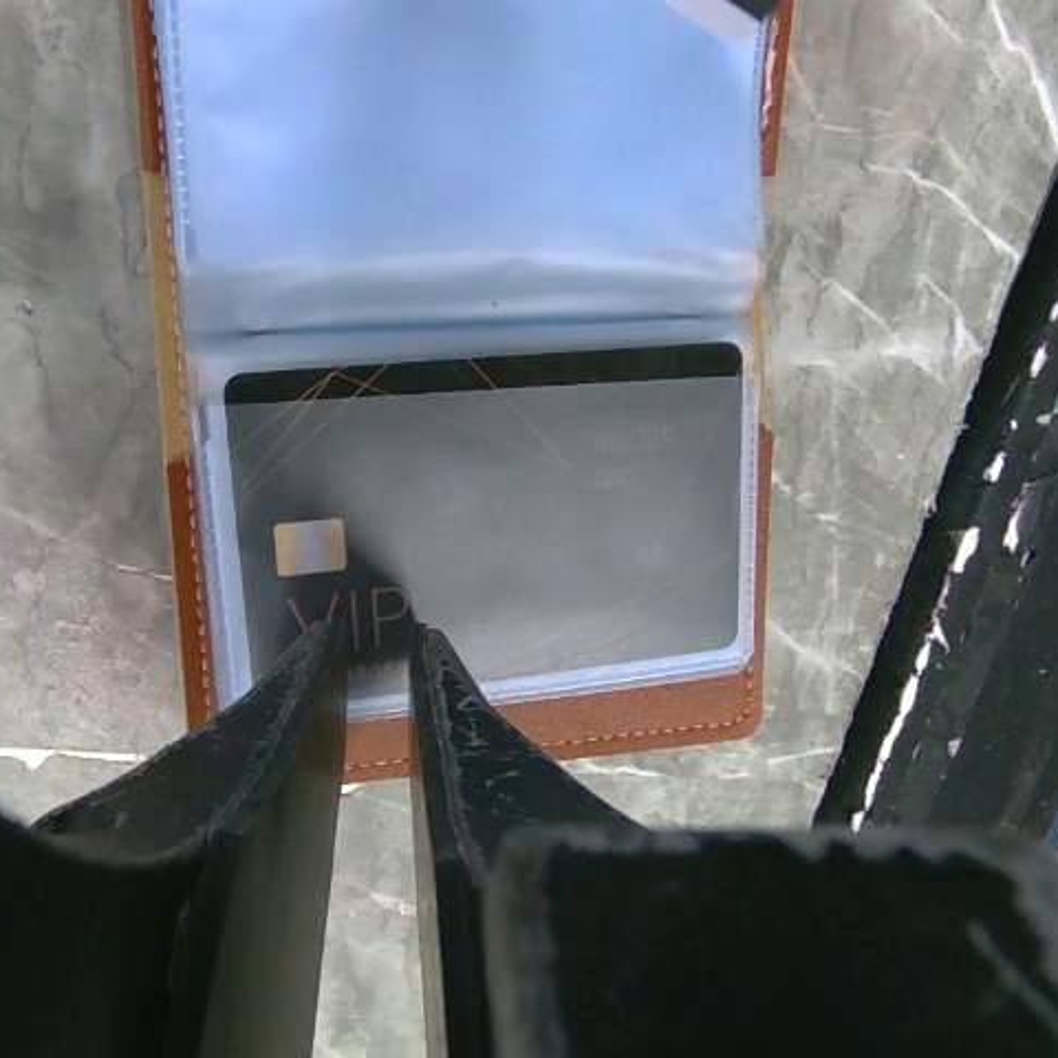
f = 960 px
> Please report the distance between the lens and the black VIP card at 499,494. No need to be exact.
Approximately 15 cm.
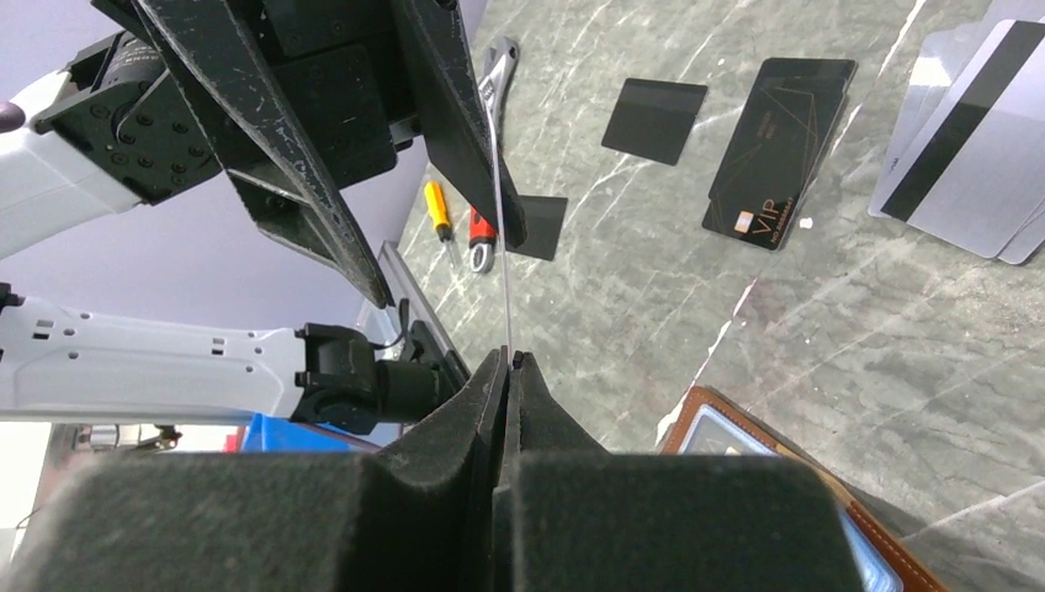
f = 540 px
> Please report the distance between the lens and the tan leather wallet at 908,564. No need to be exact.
Approximately 19 cm.
